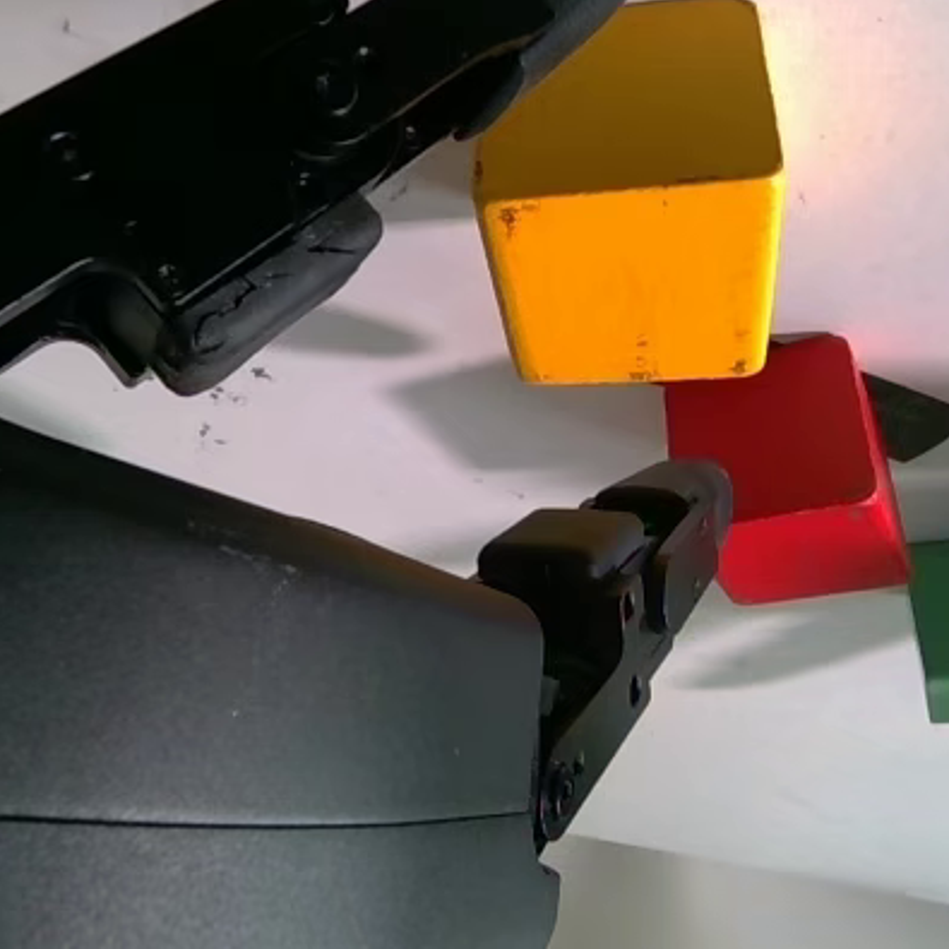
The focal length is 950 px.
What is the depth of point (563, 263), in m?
0.154
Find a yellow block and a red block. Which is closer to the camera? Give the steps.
Yellow block: pixel (628, 181), depth: about 14.1 cm
Red block: pixel (789, 431), depth: about 21.9 cm
Compare the depths: 14.1 < 21.9
Answer: yellow block
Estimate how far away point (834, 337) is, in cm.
22.9
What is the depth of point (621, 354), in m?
0.170
